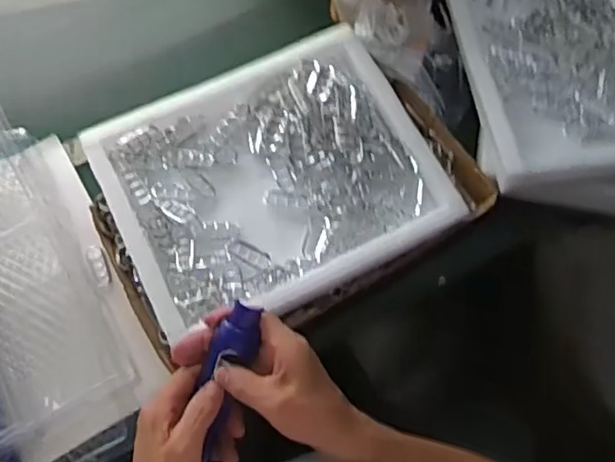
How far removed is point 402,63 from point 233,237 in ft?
1.051

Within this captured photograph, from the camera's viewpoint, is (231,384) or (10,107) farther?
(10,107)

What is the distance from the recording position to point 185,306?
0.614 m

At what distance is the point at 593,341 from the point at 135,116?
74.9 centimetres

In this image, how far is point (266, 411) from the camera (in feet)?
1.575

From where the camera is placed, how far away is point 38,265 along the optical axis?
0.652 metres

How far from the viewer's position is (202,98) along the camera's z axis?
726 mm

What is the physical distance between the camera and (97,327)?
641 millimetres

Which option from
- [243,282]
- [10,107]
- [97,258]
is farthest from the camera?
[10,107]

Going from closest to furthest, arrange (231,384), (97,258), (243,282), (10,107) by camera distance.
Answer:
(231,384) < (243,282) < (97,258) < (10,107)

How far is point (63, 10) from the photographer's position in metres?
0.827

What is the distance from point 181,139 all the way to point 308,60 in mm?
180

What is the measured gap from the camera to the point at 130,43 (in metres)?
0.877

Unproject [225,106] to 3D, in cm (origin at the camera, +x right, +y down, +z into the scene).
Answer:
(-9.7, -14.8, 72.2)

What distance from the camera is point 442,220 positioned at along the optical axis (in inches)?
25.97

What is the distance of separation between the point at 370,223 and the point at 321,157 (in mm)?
96

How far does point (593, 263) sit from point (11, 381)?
0.812 m

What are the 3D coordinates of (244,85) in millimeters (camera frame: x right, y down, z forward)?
(-75, -174, 730)

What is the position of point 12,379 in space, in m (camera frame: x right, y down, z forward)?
(-0.286, 0.144, 0.591)

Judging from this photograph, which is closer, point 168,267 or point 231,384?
point 231,384

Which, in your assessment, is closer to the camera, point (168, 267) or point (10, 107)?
point (168, 267)

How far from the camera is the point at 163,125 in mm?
711

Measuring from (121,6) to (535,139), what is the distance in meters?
0.586
